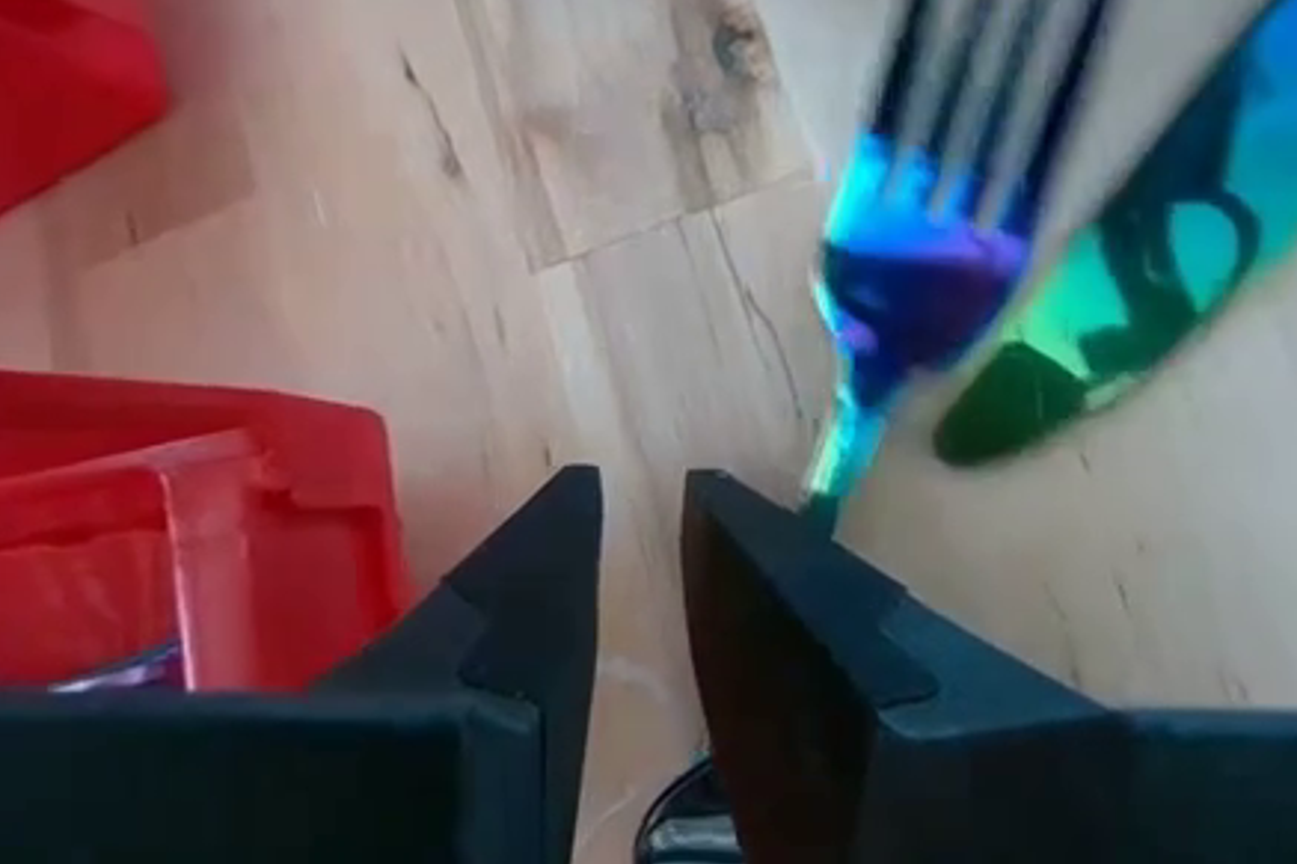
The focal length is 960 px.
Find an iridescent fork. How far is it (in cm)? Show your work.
Position in the image: (992, 57)
Edges: (867, 129), (1045, 188)
Size in pixels = sqrt((1045 - 867)^2 + (188 - 129)^2) = 188 px
Physical size: about 2.4 cm
Distance from the camera = focal length * physical size / size in pixels = 960 * 2.4 / 188 = 12.3 cm
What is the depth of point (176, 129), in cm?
18.1
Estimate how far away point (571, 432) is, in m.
0.14
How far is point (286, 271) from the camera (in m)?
0.17
